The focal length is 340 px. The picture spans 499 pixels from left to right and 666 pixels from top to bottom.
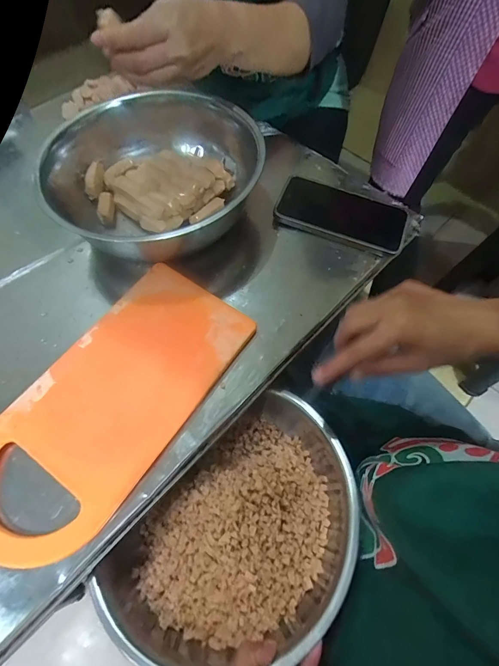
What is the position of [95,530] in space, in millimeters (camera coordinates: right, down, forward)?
(-132, 169, 292)

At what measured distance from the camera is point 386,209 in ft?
1.490

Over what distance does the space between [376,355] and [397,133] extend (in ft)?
1.972

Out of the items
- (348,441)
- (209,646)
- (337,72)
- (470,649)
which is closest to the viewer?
(470,649)

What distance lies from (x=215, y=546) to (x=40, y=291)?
35.5cm

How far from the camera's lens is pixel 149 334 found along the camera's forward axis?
36.1 centimetres

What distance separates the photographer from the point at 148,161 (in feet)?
1.489

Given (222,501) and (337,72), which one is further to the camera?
(337,72)

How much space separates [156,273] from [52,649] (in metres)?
1.014

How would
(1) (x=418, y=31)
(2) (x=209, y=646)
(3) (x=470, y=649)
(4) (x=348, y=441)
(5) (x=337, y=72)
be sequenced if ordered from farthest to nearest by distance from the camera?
(5) (x=337, y=72) > (1) (x=418, y=31) > (4) (x=348, y=441) > (2) (x=209, y=646) > (3) (x=470, y=649)

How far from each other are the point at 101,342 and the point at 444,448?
36.4cm

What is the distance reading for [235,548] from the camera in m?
0.322

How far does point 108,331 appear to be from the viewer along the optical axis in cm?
36.2

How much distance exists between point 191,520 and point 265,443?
0.118 metres

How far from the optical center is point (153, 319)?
36.9cm

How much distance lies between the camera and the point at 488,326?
0.271 metres

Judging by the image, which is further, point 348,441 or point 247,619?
point 348,441

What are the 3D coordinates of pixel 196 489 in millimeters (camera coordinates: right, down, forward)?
(-55, 163, 355)

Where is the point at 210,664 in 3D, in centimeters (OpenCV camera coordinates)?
(-3.4, 29.2, 30.1)

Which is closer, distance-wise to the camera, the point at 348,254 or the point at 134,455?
the point at 134,455

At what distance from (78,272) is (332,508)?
16.10 inches

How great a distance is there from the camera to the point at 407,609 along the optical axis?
21.4 centimetres

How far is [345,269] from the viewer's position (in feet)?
1.395
